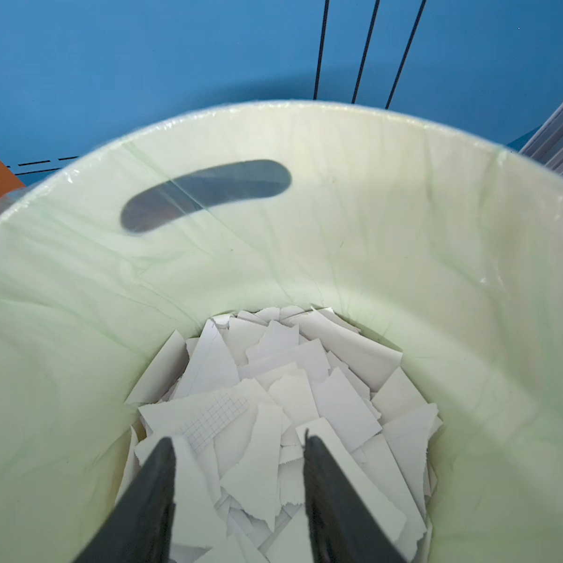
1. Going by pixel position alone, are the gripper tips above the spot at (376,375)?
No.
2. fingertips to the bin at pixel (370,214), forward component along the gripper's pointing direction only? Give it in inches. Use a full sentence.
The gripper's remaining advance to be level with the bin at pixel (370,214) is 3.8 in.
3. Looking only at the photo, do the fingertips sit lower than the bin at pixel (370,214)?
Yes.
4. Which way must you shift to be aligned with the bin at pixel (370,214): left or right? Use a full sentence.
For alignment with the bin at pixel (370,214), the direction of travel is right.
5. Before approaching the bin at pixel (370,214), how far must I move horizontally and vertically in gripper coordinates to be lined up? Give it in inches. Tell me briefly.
Shift 2.6 in right and 1.6 in up.
